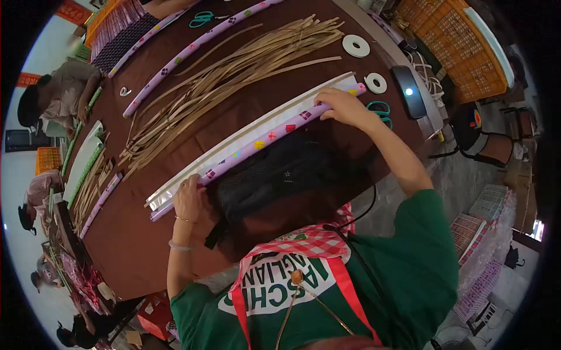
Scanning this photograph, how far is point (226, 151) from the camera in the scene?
0.434m

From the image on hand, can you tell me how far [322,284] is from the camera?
8.24 inches

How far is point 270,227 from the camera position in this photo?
1.417ft

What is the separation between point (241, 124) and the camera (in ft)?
1.395

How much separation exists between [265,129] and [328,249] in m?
0.304

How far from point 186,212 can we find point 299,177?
272mm

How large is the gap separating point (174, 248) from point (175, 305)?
13.7 centimetres

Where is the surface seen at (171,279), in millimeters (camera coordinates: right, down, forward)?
(-237, 231, 310)

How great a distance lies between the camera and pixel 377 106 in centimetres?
38.8

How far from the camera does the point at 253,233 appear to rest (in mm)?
434

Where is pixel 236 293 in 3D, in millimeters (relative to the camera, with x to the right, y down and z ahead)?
(-58, 173, 223)

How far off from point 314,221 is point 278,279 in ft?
0.709

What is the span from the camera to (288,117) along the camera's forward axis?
0.405m

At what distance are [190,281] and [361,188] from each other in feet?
1.586

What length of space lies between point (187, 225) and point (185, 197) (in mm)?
66

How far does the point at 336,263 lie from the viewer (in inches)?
8.07

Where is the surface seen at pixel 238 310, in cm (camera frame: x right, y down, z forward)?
(-5.0, 18.0, 19.1)

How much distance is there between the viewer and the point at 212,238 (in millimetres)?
426
